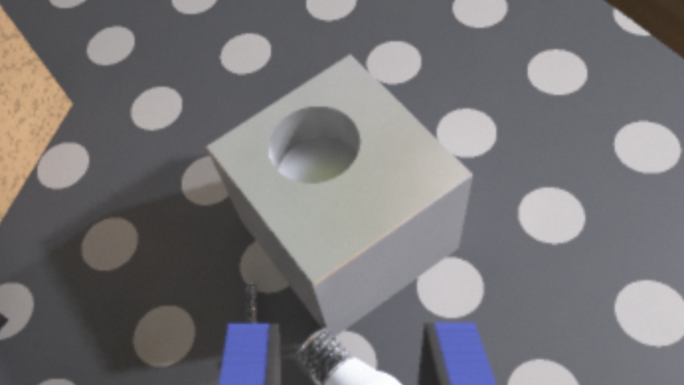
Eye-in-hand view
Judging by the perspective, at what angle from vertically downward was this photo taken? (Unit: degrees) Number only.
30

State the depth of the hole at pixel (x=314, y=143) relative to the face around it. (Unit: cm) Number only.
2.1

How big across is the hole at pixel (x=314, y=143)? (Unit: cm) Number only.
3.4

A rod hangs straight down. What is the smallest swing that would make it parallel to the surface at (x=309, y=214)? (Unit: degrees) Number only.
90

